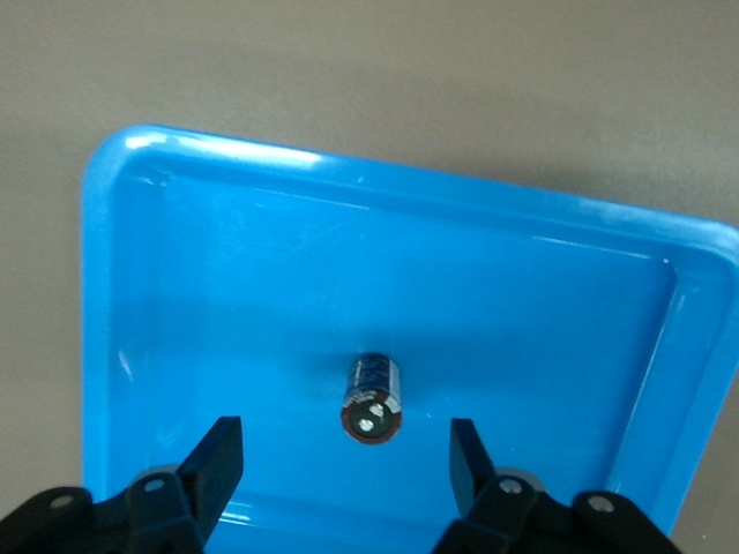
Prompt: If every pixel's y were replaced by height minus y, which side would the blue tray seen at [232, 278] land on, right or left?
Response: left

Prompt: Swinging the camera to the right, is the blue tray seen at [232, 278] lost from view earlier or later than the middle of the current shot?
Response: earlier

